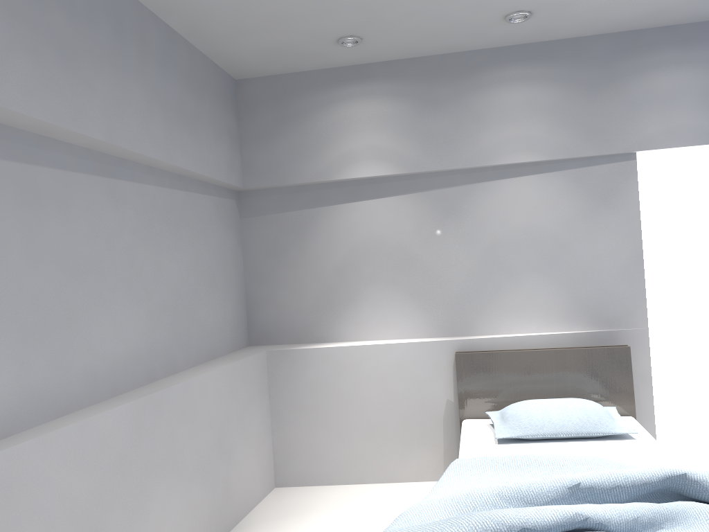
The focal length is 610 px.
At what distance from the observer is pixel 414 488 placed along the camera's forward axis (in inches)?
151

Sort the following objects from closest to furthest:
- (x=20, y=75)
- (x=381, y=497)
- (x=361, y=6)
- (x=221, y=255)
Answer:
(x=20, y=75) → (x=361, y=6) → (x=381, y=497) → (x=221, y=255)

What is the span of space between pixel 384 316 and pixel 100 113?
226 cm

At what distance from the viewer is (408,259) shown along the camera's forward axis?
4.12 metres

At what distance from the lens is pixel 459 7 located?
3.29 metres

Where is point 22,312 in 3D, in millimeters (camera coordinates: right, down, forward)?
(-1203, 169, 2225)

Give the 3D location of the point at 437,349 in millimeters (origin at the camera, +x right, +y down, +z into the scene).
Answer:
(535, 535, 3936)

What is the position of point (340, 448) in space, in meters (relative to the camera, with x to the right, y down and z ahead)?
(-0.09, 1.19, 3.99)

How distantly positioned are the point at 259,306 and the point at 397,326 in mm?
990

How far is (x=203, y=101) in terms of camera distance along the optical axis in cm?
364

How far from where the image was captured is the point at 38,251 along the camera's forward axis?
2.33 meters

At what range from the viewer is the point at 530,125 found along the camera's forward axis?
3.91 m

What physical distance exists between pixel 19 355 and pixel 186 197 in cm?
156

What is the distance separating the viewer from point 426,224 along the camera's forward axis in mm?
4092

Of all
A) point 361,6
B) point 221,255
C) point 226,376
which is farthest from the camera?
point 221,255

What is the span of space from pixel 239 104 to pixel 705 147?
9.93ft

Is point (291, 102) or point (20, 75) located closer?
point (20, 75)

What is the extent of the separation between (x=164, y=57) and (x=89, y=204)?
97 centimetres

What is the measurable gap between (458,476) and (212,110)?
2.54 metres

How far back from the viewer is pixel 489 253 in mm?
4012

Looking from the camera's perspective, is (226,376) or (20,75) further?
(226,376)

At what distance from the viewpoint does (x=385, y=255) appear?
415 centimetres

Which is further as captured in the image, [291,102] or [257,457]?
[291,102]
